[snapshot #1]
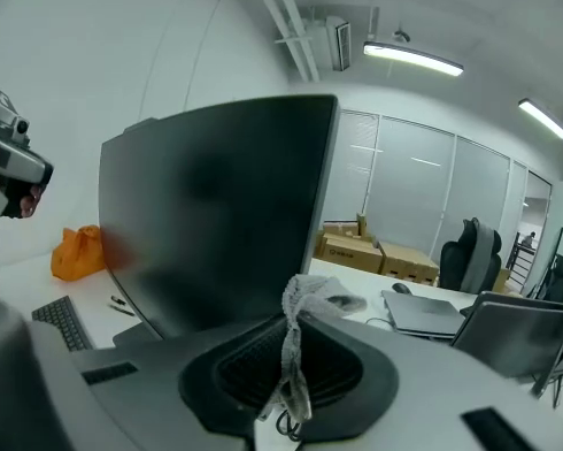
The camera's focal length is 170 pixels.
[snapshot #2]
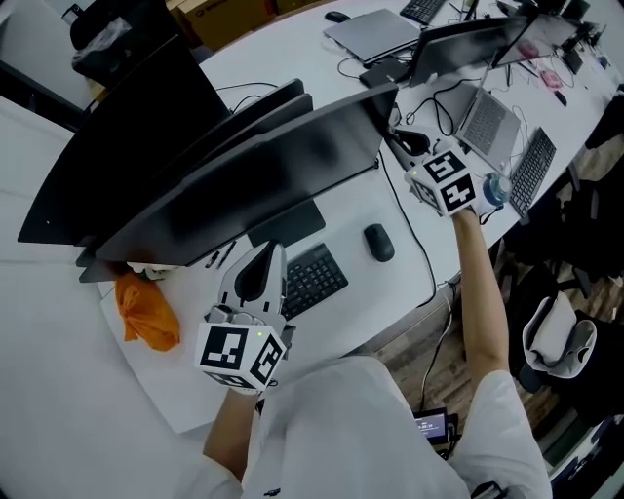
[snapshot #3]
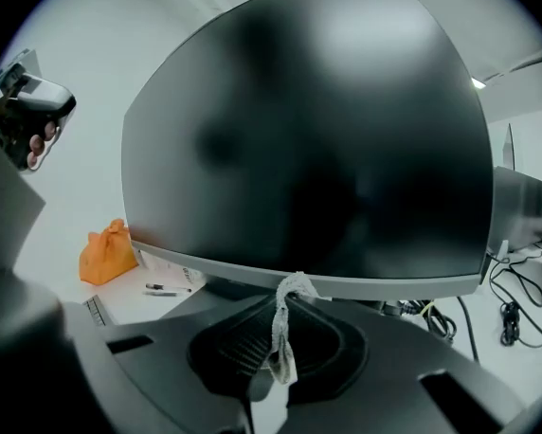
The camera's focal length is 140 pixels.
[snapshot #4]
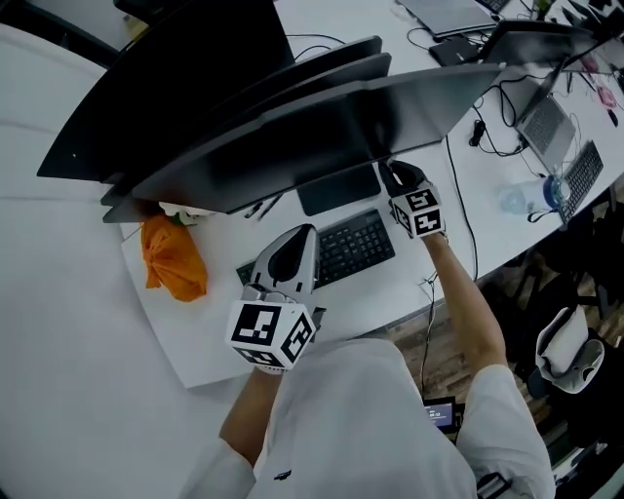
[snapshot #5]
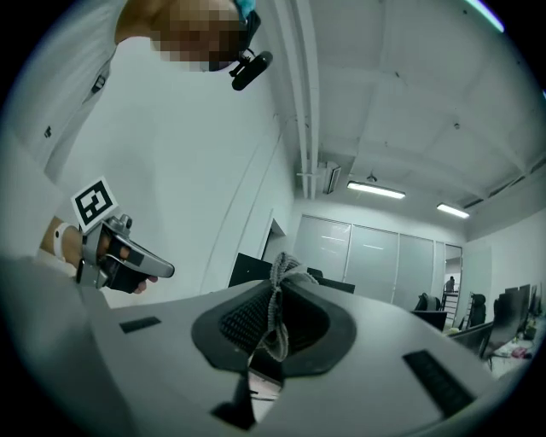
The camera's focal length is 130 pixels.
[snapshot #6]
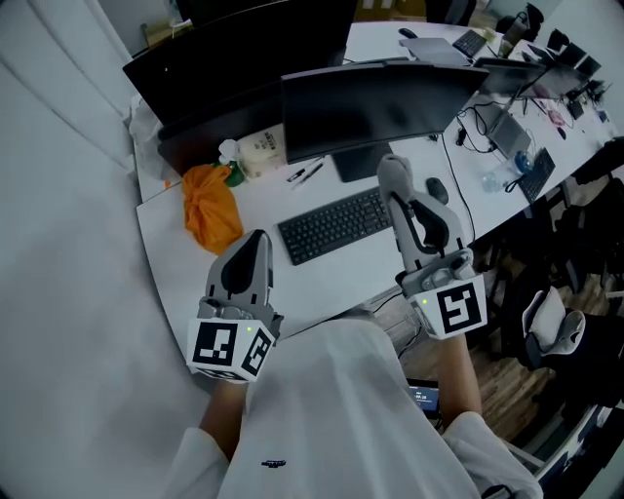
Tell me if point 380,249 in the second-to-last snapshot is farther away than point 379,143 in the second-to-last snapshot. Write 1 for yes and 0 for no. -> 1
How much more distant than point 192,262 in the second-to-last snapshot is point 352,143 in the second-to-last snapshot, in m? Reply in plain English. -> From the camera, point 352,143 in the second-to-last snapshot is more distant than point 192,262 in the second-to-last snapshot by 1.5 m.
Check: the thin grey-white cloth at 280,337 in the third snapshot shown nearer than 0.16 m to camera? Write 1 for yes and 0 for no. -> 1
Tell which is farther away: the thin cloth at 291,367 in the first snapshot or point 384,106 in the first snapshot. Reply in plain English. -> Of the thin cloth at 291,367 in the first snapshot and point 384,106 in the first snapshot, the one farther from the camera is point 384,106 in the first snapshot.
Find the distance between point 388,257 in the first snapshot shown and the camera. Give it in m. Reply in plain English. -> The distance between the camera and point 388,257 in the first snapshot shown comes out to 1.8 m.
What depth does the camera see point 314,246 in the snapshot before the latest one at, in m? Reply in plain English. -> Point 314,246 in the snapshot before the latest one has a depth from the camera of 2.8 m.
